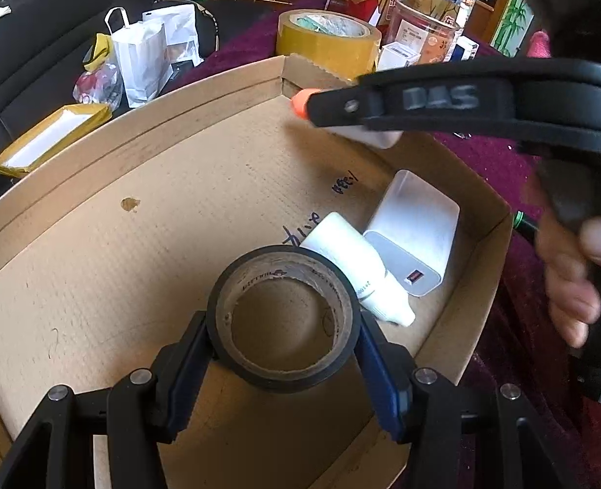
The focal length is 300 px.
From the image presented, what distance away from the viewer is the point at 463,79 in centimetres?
5.4

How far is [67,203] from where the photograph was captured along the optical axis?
0.448 ft

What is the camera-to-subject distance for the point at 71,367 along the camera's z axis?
0.332ft

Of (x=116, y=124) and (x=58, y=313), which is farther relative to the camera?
(x=116, y=124)

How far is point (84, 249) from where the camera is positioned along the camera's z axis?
0.434 ft

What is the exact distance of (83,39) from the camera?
2.026ft

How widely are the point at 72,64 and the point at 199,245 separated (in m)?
1.000

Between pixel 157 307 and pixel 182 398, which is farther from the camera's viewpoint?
pixel 157 307

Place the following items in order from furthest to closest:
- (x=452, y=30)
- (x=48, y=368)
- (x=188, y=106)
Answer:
(x=452, y=30) → (x=188, y=106) → (x=48, y=368)

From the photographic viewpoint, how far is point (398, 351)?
92mm

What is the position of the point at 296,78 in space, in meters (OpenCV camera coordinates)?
(-0.002, -0.132, 0.213)

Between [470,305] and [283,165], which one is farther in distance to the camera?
[283,165]

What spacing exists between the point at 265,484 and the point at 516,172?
33.4 centimetres

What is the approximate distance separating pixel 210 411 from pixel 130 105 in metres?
0.860

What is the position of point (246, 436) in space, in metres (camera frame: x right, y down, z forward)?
(-0.021, 0.081, 0.106)

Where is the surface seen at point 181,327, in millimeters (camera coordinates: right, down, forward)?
(-53, 38, 124)

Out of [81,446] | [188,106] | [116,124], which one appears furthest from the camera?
[188,106]

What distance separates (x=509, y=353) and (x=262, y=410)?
153 mm

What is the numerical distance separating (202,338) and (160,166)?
12.1cm

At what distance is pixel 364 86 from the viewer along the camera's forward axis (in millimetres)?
78

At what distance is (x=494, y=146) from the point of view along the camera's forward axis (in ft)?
0.862

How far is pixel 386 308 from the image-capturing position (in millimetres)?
132

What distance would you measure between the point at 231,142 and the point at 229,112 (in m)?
0.031
